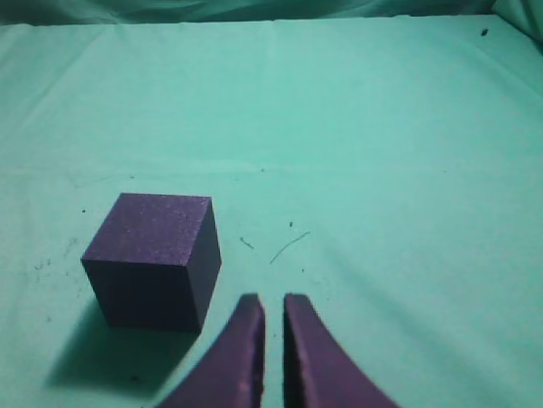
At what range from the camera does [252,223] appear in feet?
1.124

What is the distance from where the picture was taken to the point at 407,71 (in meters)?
0.516

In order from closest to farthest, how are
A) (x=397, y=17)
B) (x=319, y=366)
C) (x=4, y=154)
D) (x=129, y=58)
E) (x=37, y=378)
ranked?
1. (x=319, y=366)
2. (x=37, y=378)
3. (x=4, y=154)
4. (x=129, y=58)
5. (x=397, y=17)

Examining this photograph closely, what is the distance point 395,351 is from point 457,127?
244 millimetres

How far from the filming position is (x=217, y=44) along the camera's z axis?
59.8 cm

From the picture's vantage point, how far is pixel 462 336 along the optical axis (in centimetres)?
26.8

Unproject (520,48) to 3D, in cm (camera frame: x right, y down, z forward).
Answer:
(28.4, -17.8, 54.7)

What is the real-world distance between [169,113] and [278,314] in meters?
0.263

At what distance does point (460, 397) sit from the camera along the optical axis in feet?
0.793

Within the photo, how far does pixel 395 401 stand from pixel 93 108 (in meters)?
0.393

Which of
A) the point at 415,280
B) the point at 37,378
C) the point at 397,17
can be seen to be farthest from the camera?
the point at 397,17

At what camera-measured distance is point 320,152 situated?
40.7 cm

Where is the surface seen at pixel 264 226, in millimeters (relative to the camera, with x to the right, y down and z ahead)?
(-5, 16, 340)

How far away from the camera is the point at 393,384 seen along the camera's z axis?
24.8 centimetres

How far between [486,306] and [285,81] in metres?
0.319

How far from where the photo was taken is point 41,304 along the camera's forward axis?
29.6 cm

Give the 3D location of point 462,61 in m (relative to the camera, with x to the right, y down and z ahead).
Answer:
(0.212, -0.159, 0.530)

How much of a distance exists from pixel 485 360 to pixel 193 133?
0.298m

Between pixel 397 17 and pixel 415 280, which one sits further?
pixel 397 17

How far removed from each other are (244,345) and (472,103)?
43.8 cm

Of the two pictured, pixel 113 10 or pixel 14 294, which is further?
pixel 113 10

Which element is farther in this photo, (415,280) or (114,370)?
(415,280)

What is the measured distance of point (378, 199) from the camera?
14.08 inches
